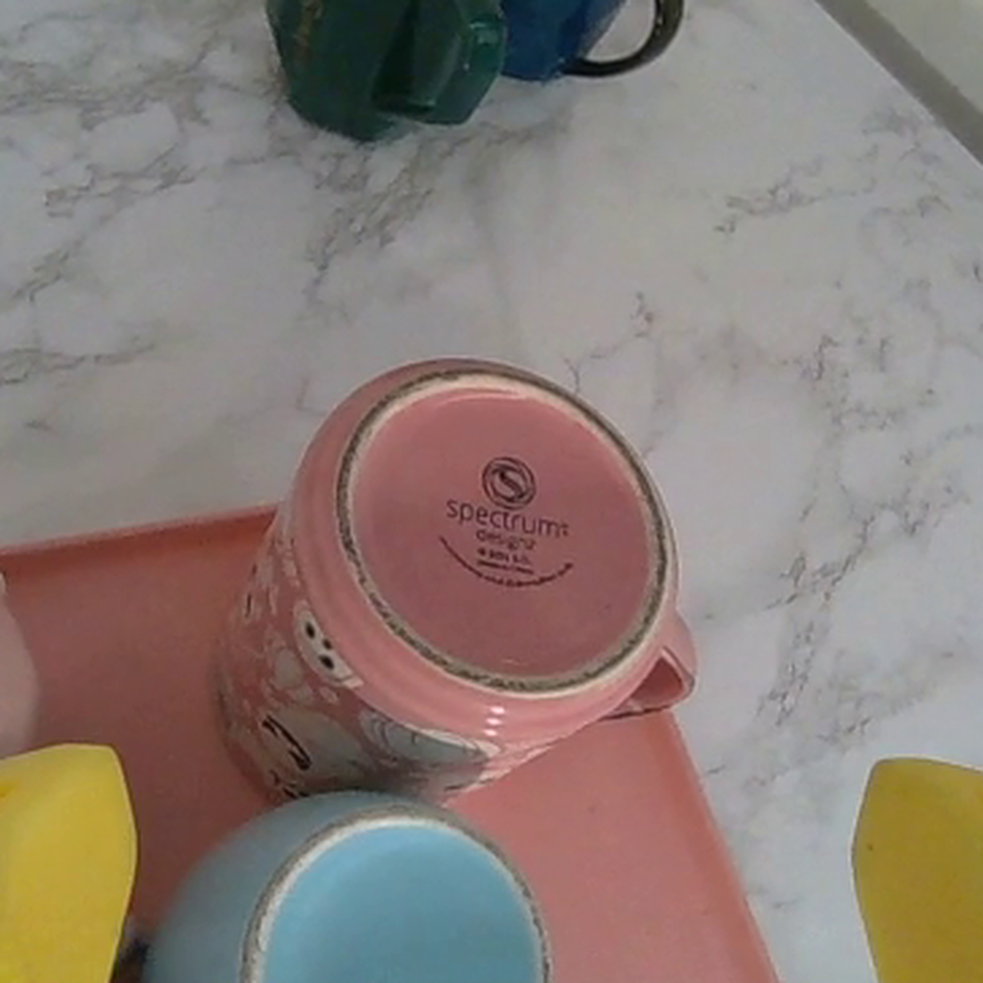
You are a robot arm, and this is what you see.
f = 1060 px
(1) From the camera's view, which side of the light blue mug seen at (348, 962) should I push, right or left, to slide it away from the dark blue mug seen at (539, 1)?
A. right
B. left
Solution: A
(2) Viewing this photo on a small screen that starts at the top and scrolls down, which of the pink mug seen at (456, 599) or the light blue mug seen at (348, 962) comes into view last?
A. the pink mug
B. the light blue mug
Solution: B
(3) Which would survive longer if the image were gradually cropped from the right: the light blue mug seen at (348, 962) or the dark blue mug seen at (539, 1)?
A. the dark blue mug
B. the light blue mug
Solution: B
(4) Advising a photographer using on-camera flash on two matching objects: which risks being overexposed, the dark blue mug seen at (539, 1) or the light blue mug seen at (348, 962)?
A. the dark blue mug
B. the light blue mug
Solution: B
